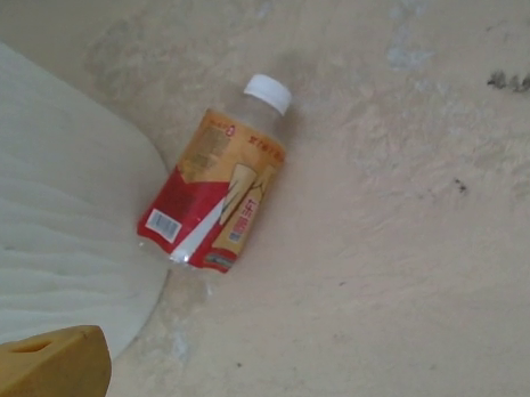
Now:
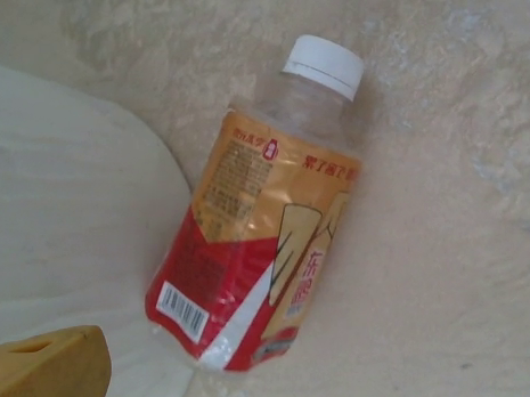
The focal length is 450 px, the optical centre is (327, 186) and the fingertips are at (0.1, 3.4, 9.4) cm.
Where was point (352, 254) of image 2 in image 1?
[276, 216]
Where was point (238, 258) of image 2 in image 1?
[204, 192]
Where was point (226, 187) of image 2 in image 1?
[201, 151]
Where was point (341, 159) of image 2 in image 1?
[272, 142]
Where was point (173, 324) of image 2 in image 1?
[156, 234]
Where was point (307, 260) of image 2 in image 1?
[245, 202]
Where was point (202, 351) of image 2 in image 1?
[173, 249]
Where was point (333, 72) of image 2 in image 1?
[273, 95]
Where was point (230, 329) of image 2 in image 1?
[194, 235]
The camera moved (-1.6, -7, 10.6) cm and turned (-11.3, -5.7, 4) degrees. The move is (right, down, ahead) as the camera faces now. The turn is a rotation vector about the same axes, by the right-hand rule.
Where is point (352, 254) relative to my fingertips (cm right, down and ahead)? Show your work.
Match in image 1: (276, 216)
Lens distortion: small
Without the rotation = (276, 216) rotated by (11.3, 5.7, -4) degrees = (320, 129)
Parallax in y = 129 - 254 = -125 px
Pixels from centre = 129 - 186 = -57 px
Depth = (focal length · move down - pixels from centre · move ahead) / parallax = (450 · (-7) - (-57) · 10.6) / (-125) = (-3150 - (-604.2)) / (-125) = -2545.8 / (-125) = 20.4 cm
Right of the camera = (x - centre x) · depth / focal length = (352 - 327) · 20.4 / 450 = 1.1 cm
Down from the camera = (y - centre y) · depth / focal length = (254 - 186) · 20.4 / 450 = 3.1 cm
From the fingertips = (right, down, depth) - fingertips = (1.1, 3.1, 20.4) - (0.1, 3.4, 9.4) = (1.0, -0.3, 11.0) cm
Between the fingers? no
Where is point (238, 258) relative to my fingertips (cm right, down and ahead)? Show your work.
Match in image 1: (204, 192)
Lens distortion: small
Without the rotation = (204, 192) rotated by (11.3, 5.7, -4) degrees = (247, 110)
Parallax in y = 110 - 258 = -148 px
Pixels from centre = 110 - 186 = -76 px
Depth = (focal length · move down - pixels from centre · move ahead) / parallax = (450 · (-7) - (-76) · 10.6) / (-148) = (-3150 - (-805.6)) / (-148) = -2344.4 / (-148) = 15.8 cm
Right of the camera = (x - centre x) · depth / focal length = (238 - 327) · 15.8 / 450 = -3.1 cm
Down from the camera = (y - centre y) · depth / focal length = (258 - 186) · 15.8 / 450 = 2.5 cm
From the fingertips = (right, down, depth) - fingertips = (-3.1, 2.5, 15.8) - (0.1, 3.4, 9.4) = (-3.2, -0.9, 6.4) cm
Between the fingers? no
